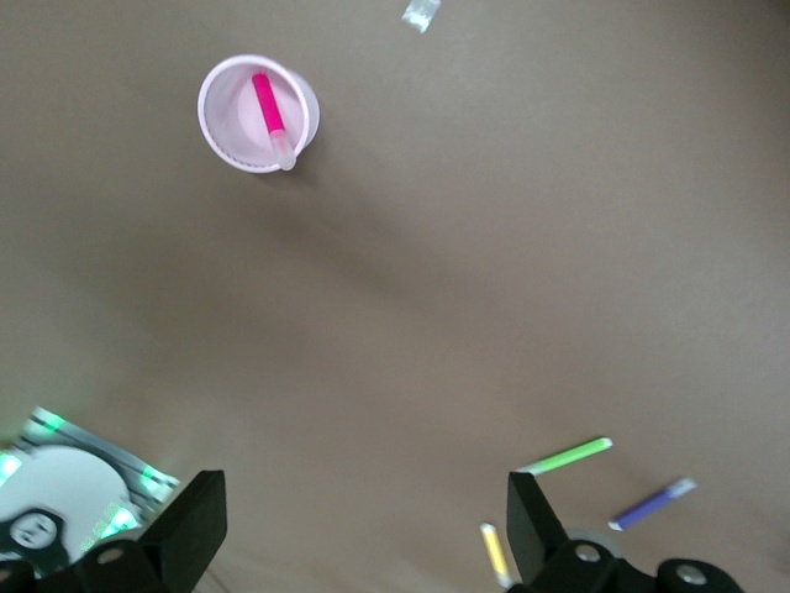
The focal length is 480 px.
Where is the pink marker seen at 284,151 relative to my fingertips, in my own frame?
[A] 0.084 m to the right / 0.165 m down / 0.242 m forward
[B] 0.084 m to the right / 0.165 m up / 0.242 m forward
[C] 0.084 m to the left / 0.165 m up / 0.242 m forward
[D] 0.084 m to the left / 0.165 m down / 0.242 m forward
C
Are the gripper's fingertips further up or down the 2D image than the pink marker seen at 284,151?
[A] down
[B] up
A
